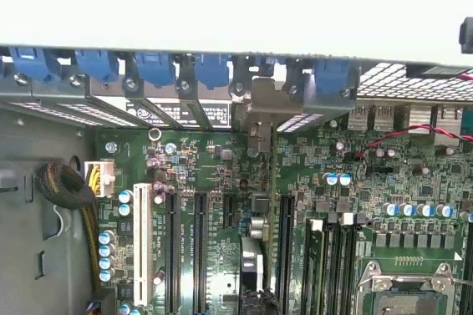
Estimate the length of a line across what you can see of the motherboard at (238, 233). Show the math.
True size ≈ 27.4 cm
Opposite edges: (99, 224), (467, 248)
Apparent size = √((467 - 99)² + (248 - 224)²) = 369 px
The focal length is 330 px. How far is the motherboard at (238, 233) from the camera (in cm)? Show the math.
Distance from the camera = focal length · true size / apparent size = 330 · 27.4 / 369 = 24.5 cm
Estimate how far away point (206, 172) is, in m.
0.235
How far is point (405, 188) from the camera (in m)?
0.240
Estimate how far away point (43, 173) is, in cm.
17.2
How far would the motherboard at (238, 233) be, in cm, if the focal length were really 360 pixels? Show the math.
Distance from the camera = focal length · true size / apparent size = 360 · 27.4 / 369 = 26.7 cm
